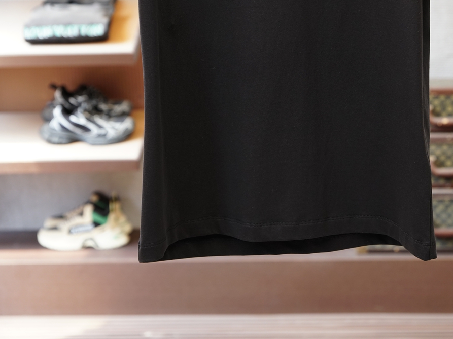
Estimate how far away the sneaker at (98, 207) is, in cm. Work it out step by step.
Opposite edges: (43, 221), (132, 227)
True size parallel to the image plane ≈ 29.1 cm
Size in pixels = √((132 - 43)² + (227 - 221)²) = 89 px
Focal length ≈ 1250 px
Distance from the camera = focal length × true size / size in pixels = 1250 × 29.1 / 89 = 408.7 cm
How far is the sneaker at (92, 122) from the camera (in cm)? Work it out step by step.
Opposite edges: (41, 125), (134, 128)
True size parallel to the image plane ≈ 30.2 cm
Size in pixels = √((134 - 41)² + (128 - 125)²) = 93 px
Distance from the camera = focal length × true size / size in pixels = 1250 × 30.2 / 93 = 405.9 cm
